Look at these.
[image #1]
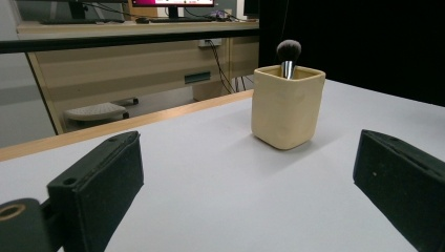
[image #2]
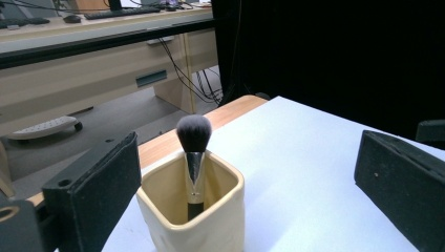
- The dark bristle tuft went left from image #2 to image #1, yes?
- No.
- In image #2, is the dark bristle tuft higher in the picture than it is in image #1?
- No.
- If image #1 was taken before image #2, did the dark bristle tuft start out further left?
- No.
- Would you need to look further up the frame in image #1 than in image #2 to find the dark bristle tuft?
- Yes.
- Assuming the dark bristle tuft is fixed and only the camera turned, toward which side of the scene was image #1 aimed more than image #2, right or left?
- Left.
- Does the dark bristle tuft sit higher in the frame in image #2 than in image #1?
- No.
